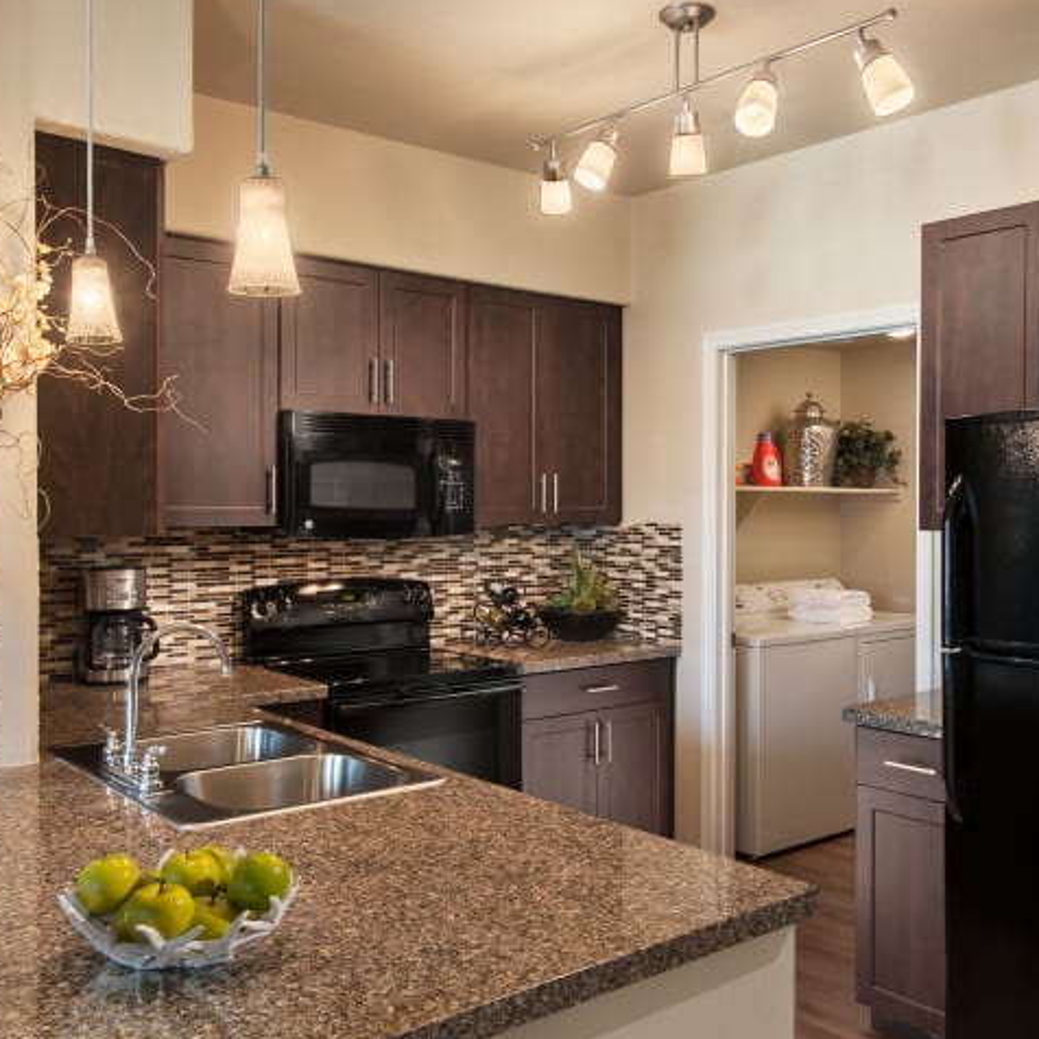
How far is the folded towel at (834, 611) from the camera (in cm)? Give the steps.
Edge pixels: (787, 608), (872, 608)
True span ≈ 37.3 cm
Span in the image = 872 − 787 = 85 px
Focal length ≈ 1160 px
Distance = focal length × true span / span in the image = 1160 × 37.3 / 85 = 509.0 cm
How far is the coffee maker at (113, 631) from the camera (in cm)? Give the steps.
Edge pixels: (118, 563), (118, 684)
True span ≈ 35.0 cm
Span in the image = 684 − 563 = 121 px
Distance = focal length × true span / span in the image = 1160 × 35.0 / 121 = 335.5 cm
